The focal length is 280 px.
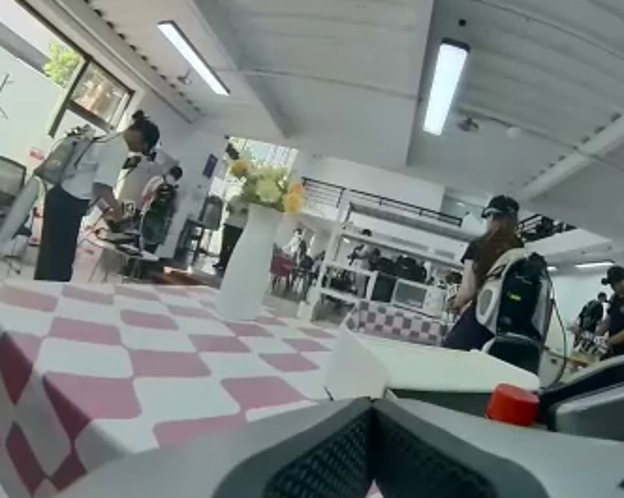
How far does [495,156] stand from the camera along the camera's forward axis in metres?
3.12

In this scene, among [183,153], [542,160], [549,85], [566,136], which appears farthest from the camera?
[183,153]

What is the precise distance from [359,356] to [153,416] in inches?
8.02

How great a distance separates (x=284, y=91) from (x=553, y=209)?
4.30 meters

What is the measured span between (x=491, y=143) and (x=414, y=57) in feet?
5.57

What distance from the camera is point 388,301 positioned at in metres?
2.48

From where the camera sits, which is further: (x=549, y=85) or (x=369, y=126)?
(x=369, y=126)

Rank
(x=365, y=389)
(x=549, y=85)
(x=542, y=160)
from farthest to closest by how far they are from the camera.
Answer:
(x=542, y=160) → (x=549, y=85) → (x=365, y=389)

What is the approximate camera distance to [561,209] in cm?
328.4

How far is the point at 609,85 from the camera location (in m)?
1.30

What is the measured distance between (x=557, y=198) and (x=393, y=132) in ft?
9.02

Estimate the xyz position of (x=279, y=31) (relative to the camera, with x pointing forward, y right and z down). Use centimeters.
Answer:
(244.2, -41.4, -212.1)

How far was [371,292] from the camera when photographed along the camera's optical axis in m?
2.22

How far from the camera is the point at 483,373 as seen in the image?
29.5cm

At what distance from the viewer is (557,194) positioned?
3172 millimetres

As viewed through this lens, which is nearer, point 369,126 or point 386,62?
point 386,62

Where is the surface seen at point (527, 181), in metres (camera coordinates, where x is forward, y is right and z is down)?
(3.291, 3.063, -1.020)

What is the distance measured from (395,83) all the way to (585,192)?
3.09m

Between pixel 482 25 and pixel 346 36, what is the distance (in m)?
1.19

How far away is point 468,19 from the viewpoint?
5.066ft

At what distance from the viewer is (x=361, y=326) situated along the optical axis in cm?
216.0

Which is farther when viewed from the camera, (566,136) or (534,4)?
(566,136)

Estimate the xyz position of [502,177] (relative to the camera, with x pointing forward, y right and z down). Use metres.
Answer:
(3.497, 2.763, -1.090)
